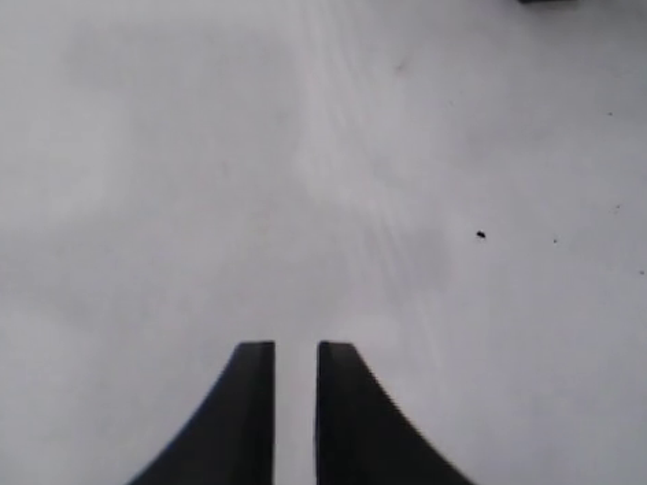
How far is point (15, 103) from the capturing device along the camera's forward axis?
0.26 m

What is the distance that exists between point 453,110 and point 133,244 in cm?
15.0

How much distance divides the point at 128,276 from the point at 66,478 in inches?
2.92

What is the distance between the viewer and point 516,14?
12.55 inches

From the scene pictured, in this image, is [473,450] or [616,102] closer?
[473,450]

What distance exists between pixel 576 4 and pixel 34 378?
0.29 metres

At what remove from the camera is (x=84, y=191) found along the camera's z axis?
26.1 cm

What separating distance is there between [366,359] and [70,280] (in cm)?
11.8

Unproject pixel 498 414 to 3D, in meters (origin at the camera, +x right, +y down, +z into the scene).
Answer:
(0.069, 0.068, 0.276)

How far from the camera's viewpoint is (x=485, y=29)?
31.4 centimetres

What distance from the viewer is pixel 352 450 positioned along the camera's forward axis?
0.08m

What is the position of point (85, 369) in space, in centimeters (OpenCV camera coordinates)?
(-8.7, 4.7, 24.8)

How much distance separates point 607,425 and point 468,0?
0.638 ft

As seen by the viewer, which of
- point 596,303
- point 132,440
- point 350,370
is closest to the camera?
point 350,370

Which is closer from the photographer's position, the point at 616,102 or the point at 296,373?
the point at 296,373

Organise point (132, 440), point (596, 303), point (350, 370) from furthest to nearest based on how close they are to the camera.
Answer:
point (596, 303) → point (132, 440) → point (350, 370)

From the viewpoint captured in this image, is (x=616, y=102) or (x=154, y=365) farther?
(x=616, y=102)

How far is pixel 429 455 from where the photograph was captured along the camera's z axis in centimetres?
8.2

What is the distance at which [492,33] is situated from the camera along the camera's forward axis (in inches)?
12.37

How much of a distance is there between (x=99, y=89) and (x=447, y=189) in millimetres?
152

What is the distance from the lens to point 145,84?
0.903ft

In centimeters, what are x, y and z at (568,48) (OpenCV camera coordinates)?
(11.4, -9.1, 32.1)

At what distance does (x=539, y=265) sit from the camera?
29.3 cm
